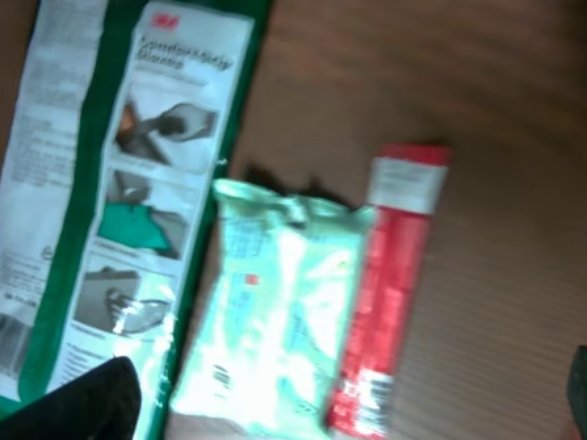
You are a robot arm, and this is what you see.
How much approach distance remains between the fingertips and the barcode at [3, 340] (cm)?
12.2
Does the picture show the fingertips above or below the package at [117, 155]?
below
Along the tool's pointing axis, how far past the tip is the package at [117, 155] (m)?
0.152
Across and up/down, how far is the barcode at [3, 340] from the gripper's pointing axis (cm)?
19.7 left / 8.5 down
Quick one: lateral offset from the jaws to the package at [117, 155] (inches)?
4.9 left
